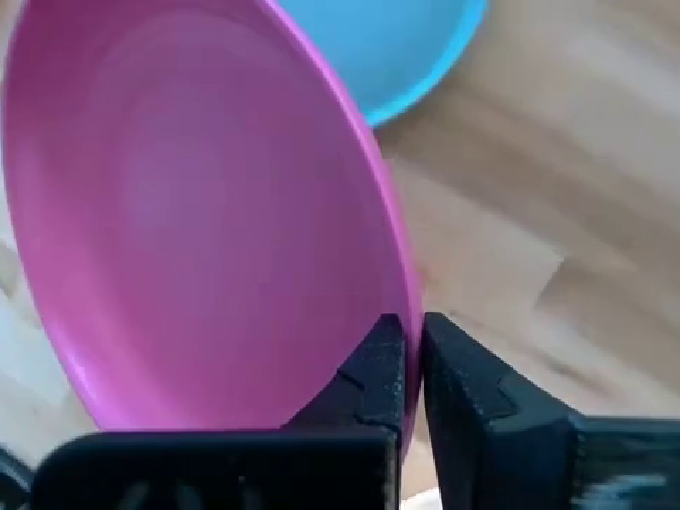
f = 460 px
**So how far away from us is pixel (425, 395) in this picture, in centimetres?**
about 9.2 cm

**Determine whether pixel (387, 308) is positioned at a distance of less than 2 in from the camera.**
nope

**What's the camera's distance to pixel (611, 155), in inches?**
about 8.8 in

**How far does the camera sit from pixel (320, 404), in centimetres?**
about 6.4 cm

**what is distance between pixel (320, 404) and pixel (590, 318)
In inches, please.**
about 8.5 in

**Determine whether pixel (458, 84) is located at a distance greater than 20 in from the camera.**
nope

